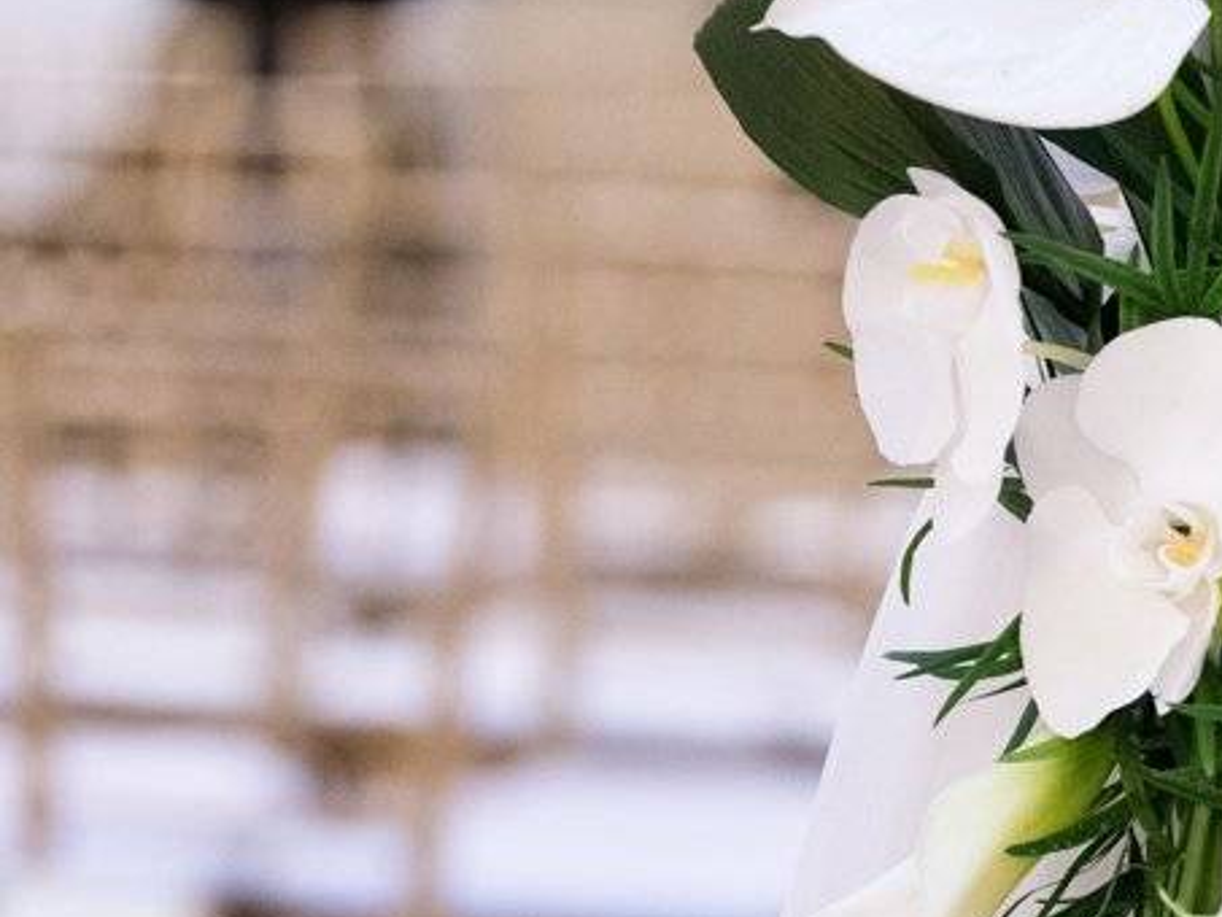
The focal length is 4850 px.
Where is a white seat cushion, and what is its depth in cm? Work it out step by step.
Location: (565, 856)
Edge pixels: (241, 872), (797, 845)
Span in pixels = sqrt((797 - 241)^2 + (872 - 845)^2) = 557 px
Physical span ≈ 33.2 cm
Depth = focal length * physical span / span in pixels = 4850 * 33.2 / 557 = 289.1 cm
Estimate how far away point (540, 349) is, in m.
3.014
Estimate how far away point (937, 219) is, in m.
1.603
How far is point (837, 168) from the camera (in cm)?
166.8
